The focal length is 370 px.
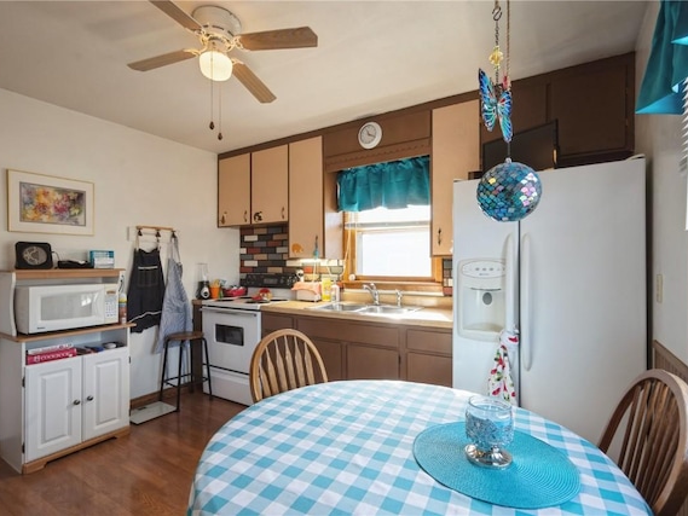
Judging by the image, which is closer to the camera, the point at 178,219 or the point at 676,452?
the point at 676,452

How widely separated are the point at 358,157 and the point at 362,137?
6.3 inches

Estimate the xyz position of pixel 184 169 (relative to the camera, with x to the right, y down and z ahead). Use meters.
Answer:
(-1.55, -0.86, 3.51)

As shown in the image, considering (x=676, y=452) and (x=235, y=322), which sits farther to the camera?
(x=235, y=322)

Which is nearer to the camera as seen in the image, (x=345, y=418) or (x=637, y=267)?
(x=345, y=418)

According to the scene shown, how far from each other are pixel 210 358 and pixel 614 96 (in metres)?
3.52

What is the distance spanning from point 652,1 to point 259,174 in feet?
9.51

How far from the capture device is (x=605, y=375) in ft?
5.62

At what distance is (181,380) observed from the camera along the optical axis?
11.2ft

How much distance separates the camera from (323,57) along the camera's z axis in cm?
202

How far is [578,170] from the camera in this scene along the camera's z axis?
5.80 feet

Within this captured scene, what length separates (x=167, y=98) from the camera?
2526 mm

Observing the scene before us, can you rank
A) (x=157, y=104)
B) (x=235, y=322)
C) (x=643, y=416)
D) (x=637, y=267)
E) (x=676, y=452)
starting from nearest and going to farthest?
1. (x=676, y=452)
2. (x=643, y=416)
3. (x=637, y=267)
4. (x=157, y=104)
5. (x=235, y=322)

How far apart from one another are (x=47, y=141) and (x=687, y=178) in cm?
354

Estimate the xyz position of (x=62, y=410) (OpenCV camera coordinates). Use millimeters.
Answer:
(-1793, 968, 2291)

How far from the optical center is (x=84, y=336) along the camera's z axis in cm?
265

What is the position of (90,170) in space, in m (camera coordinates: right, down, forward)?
(-1.98, -0.68, 2.82)

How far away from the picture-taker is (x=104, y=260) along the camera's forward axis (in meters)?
2.71

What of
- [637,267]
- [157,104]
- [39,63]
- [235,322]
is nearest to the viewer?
[637,267]

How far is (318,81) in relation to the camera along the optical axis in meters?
2.30

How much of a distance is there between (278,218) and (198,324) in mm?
1296

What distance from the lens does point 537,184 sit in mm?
1081

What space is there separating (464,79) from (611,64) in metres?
0.76
